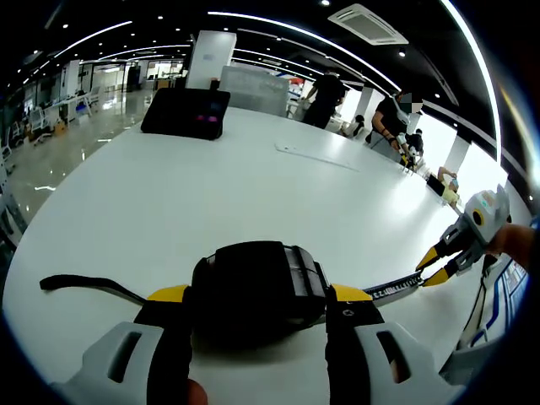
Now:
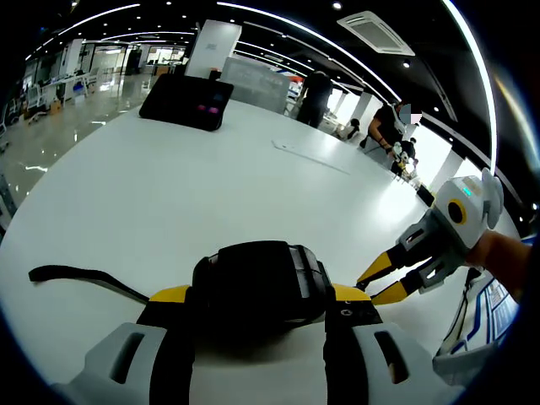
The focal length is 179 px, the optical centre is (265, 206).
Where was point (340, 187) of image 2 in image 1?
[346, 184]
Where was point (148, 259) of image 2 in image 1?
[151, 266]
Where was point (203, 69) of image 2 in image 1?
[203, 80]
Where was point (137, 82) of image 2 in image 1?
[140, 98]
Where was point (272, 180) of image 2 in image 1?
[275, 183]
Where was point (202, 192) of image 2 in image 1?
[204, 199]
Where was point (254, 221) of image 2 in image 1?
[257, 224]
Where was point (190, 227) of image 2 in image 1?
[192, 233]
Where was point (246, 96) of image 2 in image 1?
[248, 103]
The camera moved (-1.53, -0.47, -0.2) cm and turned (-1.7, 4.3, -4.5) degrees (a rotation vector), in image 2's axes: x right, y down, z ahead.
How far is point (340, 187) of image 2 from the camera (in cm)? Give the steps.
Same point in image 1: (346, 184)
Lens distortion: too large to triangulate
Estimated depth ≈ 43.8 cm
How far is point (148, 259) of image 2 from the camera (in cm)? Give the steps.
Same point in image 1: (151, 266)
Lens distortion: too large to triangulate
Estimated depth ≈ 13.5 cm
